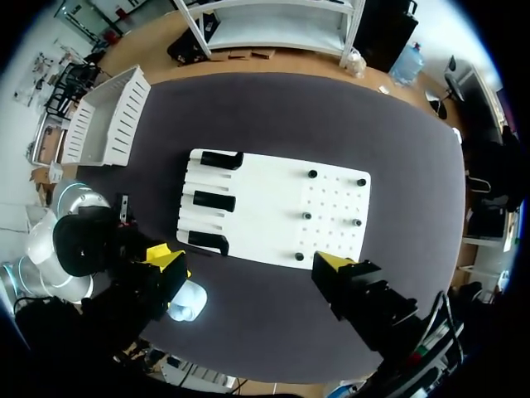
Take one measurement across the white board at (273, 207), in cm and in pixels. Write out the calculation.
Actual size ~ 15.6 cm
Edge pixels: (266, 262), (281, 158)
Size in pixels = sqrt((281 - 266)**2 + (262 - 158)**2) = 105 px
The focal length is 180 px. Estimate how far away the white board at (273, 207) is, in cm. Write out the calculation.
Depth = focal length * actual size / size in pixels = 180 * 15.6 / 105 = 26.7 cm
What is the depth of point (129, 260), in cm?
15.7
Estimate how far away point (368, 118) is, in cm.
24.7
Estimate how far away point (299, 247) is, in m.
0.240
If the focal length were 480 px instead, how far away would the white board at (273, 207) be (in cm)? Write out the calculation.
Depth = focal length * actual size / size in pixels = 480 * 15.6 / 105 = 71.3 cm
